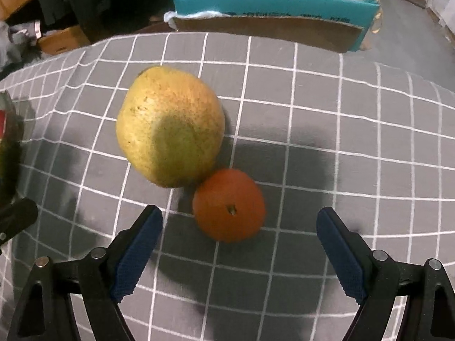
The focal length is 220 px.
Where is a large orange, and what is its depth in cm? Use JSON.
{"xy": [229, 207], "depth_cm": 11.3}
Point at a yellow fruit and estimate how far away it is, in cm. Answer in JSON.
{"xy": [170, 123], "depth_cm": 10.8}
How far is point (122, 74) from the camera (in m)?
0.184
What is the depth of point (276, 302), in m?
0.127
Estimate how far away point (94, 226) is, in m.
0.140
